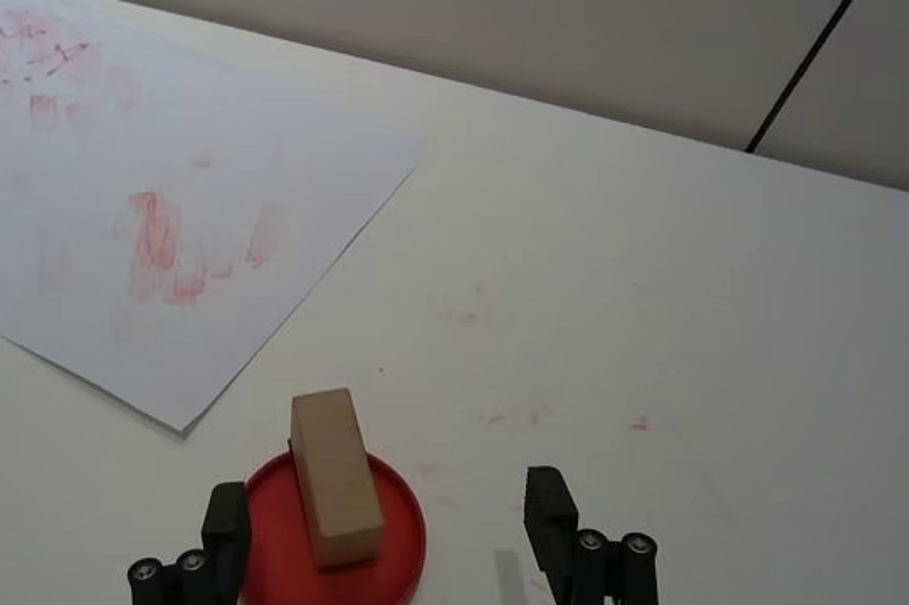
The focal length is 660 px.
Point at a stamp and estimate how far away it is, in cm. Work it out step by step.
Pixel: (336, 476)
Endpoints: (314, 393), (355, 563)
Span in the image = √((355 − 314)² + (563 − 393)²) = 175 px
Real span ≈ 5.4 cm
Depth = focal length × real span / span in the image = 660 × 5.4 / 175 = 20.4 cm
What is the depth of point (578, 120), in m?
0.370
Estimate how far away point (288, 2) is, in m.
0.409
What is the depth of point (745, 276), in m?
0.317
